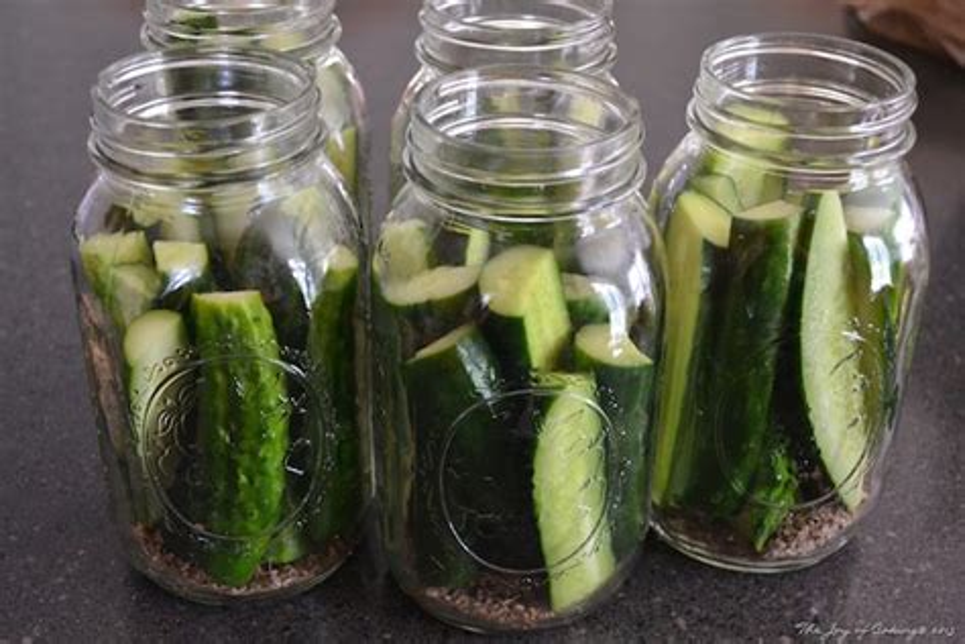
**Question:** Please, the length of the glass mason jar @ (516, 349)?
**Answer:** around 18.0 centimeters

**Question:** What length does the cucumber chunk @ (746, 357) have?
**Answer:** around 10.6 centimeters

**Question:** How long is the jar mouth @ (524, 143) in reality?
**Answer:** around 7.4 centimeters

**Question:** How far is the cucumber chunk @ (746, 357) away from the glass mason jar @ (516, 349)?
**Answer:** around 9.2 centimeters

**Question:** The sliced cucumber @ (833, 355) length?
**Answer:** around 10.5 centimeters

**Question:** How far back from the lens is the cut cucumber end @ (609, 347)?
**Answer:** around 62.5 centimeters

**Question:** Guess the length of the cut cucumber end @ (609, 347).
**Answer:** around 2.5 centimeters

